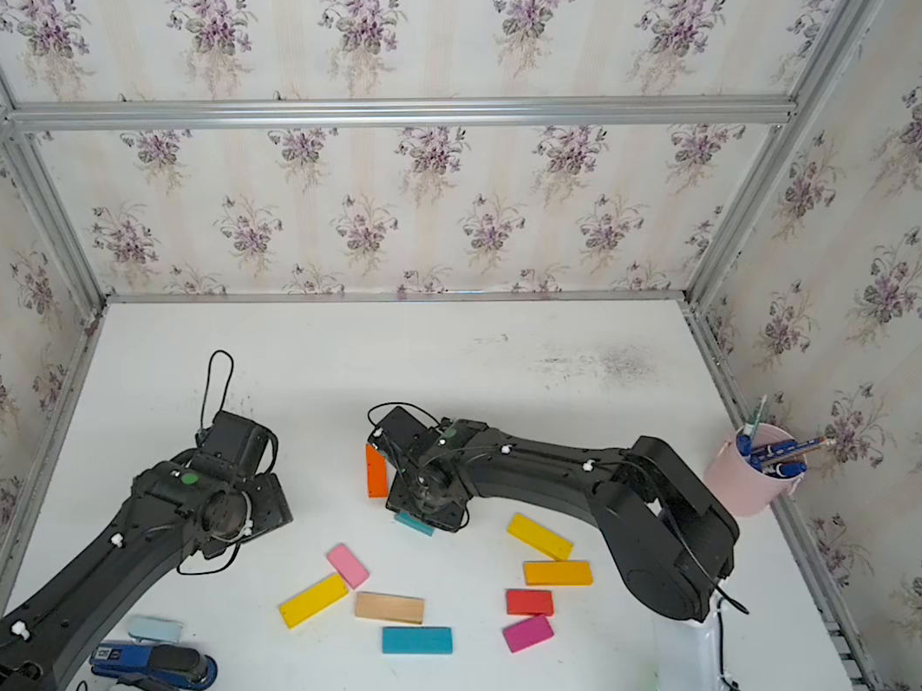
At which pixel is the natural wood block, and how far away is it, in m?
(378, 607), 0.856 m
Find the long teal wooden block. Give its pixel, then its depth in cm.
(394, 640), 82.4 cm
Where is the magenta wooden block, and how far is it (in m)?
(527, 631), 0.835 m
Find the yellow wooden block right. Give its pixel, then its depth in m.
(525, 530), 0.910 m
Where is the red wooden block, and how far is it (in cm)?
(538, 601), 85.5 cm
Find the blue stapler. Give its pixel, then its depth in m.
(197, 670), 0.799 m
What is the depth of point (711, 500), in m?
0.539
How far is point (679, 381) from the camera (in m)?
1.109
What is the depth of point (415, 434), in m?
0.762
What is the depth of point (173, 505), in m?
0.567
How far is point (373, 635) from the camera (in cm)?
83.5
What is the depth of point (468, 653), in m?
0.822
